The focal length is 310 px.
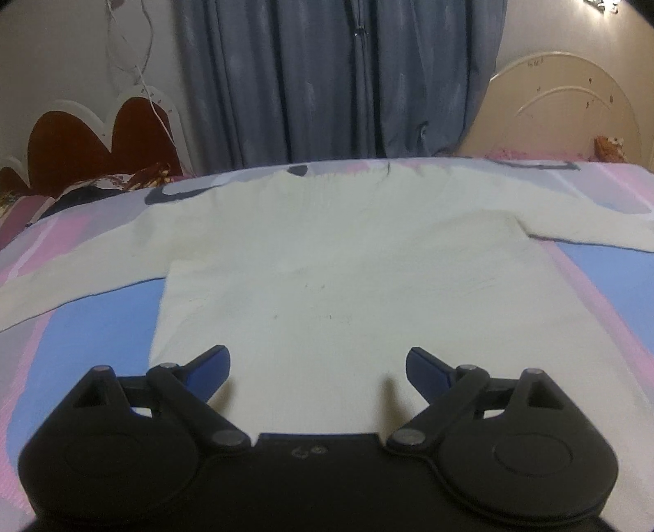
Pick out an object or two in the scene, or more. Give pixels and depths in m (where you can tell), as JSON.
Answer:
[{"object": "grey sheet", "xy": [81, 327], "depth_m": 0.223}, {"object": "cream headboard", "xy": [561, 109]}, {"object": "cream long-sleeved knit sweater", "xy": [347, 266], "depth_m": 0.269}, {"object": "red headboard", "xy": [92, 142], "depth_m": 1.062}]

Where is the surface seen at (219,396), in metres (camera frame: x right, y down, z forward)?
(-0.069, 0.084, 0.177)

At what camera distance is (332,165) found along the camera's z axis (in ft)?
1.492

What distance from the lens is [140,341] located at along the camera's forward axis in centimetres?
21.2

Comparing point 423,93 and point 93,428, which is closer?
point 93,428

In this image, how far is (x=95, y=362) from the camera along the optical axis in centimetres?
19.3

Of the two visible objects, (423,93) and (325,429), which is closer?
(325,429)

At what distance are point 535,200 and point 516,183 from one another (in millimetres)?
52

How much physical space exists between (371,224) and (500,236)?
14.5cm

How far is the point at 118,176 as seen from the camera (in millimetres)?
1059

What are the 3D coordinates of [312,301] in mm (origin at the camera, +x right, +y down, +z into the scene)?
(-11, 28, 239)

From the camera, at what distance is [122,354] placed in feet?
0.662

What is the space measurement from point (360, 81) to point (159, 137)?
2.984 feet

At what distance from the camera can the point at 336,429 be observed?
0.159m

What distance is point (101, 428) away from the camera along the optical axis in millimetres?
49

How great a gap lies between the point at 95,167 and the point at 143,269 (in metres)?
1.361

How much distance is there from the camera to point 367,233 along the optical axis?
306 millimetres

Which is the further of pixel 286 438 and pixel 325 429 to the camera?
pixel 325 429
